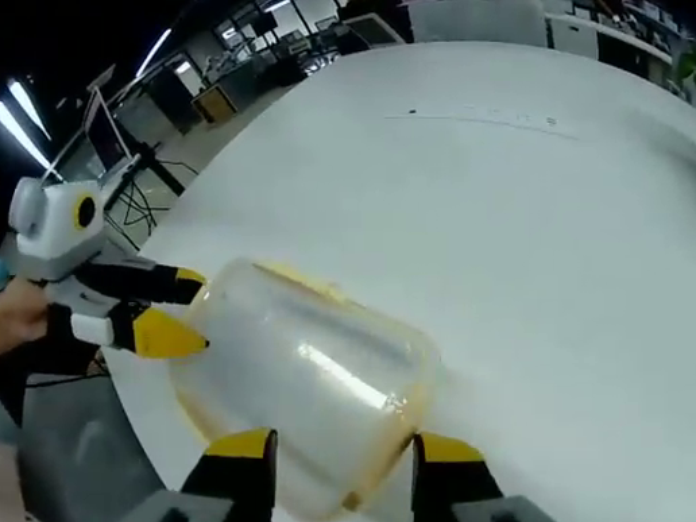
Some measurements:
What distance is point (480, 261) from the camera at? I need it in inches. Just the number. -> 8
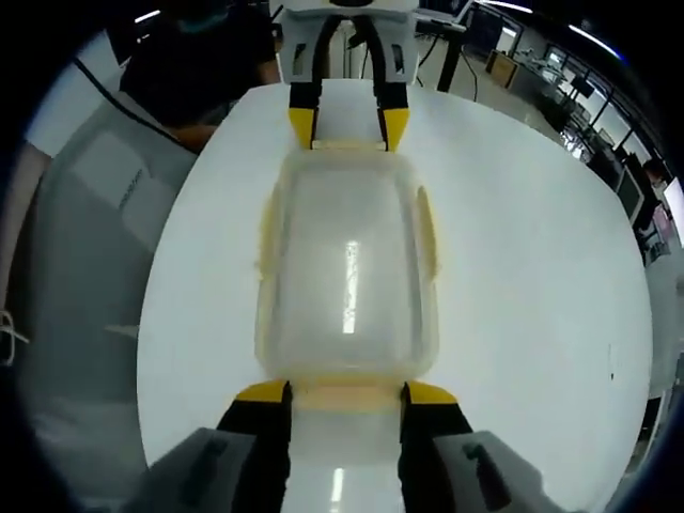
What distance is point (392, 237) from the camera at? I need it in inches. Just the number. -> 6
